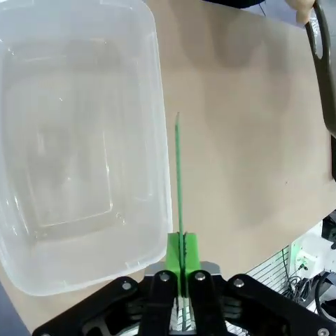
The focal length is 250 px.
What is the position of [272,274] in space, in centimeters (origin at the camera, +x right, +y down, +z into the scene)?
(38.6, 40.2, 83.4)

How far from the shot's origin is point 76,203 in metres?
0.345

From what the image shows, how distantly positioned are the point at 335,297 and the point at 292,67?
355.1 centimetres

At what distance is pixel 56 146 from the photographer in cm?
32.2

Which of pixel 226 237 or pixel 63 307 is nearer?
pixel 63 307

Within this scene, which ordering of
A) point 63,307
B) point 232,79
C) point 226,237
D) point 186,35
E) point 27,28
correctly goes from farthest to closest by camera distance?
1. point 226,237
2. point 232,79
3. point 186,35
4. point 63,307
5. point 27,28

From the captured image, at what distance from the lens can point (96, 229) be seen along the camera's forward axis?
1.180 feet

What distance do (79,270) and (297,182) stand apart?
560 millimetres

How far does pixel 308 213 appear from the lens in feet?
2.158

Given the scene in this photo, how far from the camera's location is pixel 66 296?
34.6 cm

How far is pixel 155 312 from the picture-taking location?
8.3 centimetres

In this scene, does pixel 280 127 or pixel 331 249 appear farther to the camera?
pixel 331 249

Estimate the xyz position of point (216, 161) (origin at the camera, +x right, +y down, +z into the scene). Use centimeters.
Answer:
(8.9, -1.1, 45.9)

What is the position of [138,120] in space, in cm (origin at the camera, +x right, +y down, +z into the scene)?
(-4.3, -6.8, 35.4)

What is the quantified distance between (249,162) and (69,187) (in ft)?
1.148

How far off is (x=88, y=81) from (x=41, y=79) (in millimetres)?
66

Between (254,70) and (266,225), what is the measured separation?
352 mm

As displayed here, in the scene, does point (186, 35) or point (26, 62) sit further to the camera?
point (186, 35)

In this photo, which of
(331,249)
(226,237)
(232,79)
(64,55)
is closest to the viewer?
(64,55)

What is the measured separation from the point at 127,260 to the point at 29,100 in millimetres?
246

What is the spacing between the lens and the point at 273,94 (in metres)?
0.517

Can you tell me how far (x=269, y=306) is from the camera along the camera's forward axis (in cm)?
8.4

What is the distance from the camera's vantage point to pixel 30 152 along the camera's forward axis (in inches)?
12.08
